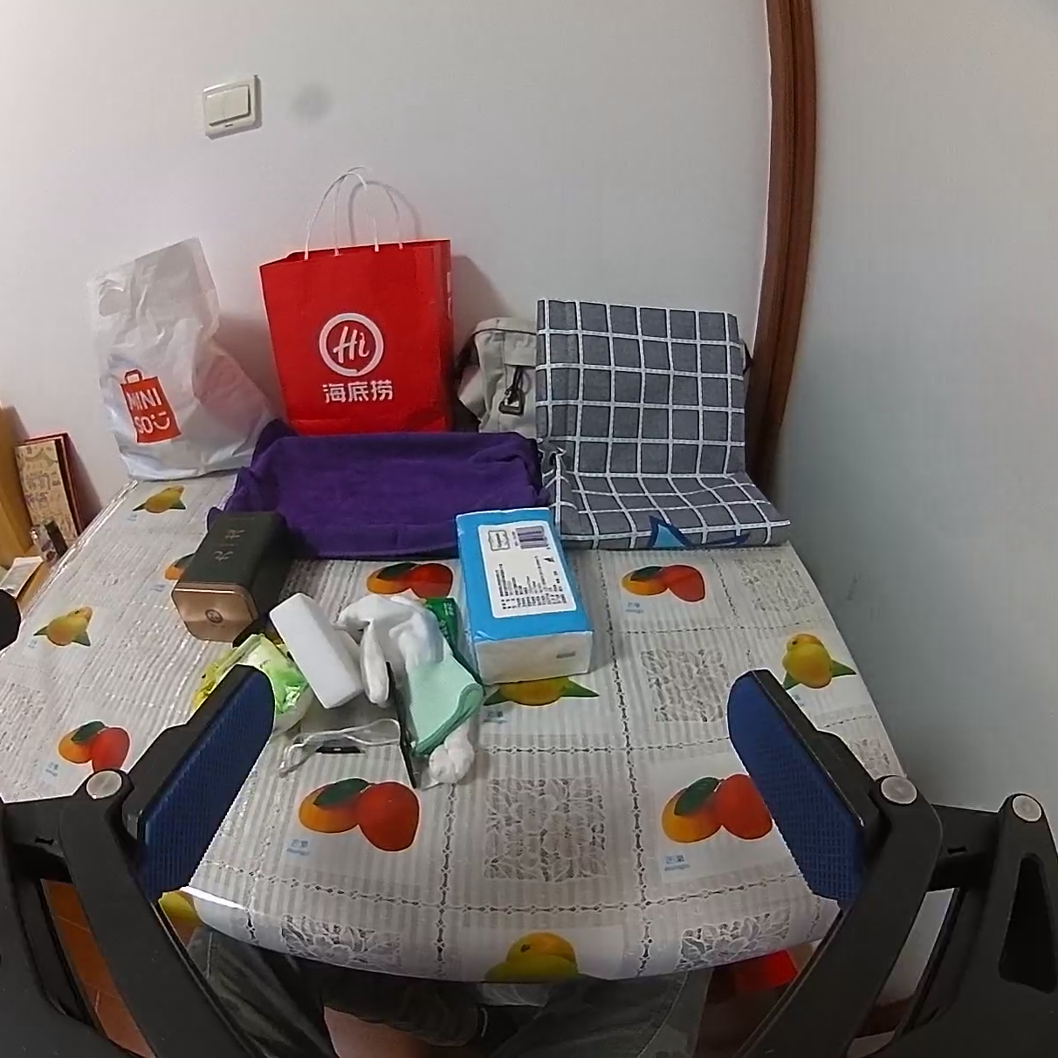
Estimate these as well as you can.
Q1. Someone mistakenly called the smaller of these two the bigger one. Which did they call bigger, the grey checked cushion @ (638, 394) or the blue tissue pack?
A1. the blue tissue pack

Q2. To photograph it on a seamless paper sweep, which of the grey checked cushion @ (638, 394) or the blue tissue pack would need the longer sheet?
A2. the grey checked cushion

